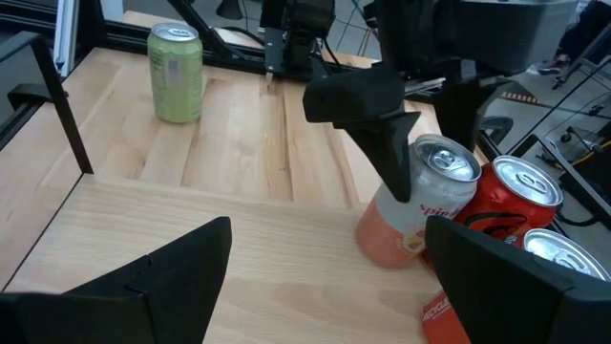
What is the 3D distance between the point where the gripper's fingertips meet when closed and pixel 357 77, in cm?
11.4

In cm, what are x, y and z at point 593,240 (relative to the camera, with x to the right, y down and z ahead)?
(175.2, 39.8, 184.7)

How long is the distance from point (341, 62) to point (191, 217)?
550mm

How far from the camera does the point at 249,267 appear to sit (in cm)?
27.9

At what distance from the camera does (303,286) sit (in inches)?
10.94

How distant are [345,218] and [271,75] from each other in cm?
36.4

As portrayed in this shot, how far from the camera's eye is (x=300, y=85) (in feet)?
2.053

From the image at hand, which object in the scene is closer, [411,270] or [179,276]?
[179,276]

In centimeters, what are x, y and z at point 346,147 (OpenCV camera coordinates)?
(7.0, -4.4, 50.9)

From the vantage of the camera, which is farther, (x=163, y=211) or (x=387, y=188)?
(x=163, y=211)

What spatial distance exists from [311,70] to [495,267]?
0.595 m

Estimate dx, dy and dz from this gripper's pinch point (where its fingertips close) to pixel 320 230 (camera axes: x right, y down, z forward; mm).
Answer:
(7, 40, 214)

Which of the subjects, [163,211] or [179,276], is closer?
[179,276]

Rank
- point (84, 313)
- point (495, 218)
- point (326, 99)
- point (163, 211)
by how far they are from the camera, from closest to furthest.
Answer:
point (84, 313) < point (326, 99) < point (495, 218) < point (163, 211)

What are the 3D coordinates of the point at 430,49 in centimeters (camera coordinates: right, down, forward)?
(8.4, -8.3, 20.4)

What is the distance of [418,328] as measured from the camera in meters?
0.274

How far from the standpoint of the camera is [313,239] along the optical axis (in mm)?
314

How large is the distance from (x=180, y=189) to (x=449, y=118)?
0.879 ft

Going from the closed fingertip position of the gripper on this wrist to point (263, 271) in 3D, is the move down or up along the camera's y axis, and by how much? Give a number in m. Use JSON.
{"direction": "down", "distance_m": 0.070}

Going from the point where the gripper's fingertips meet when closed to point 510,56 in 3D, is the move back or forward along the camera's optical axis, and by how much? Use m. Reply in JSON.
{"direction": "forward", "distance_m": 0.060}

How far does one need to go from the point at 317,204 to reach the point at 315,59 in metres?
0.376

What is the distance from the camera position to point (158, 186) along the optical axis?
31.4 cm

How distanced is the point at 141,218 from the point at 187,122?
0.207 meters

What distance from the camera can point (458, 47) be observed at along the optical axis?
188 millimetres

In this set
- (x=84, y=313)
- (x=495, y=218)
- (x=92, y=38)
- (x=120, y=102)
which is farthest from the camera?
(x=92, y=38)

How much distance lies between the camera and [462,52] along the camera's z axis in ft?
0.614

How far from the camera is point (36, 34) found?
20.8 cm
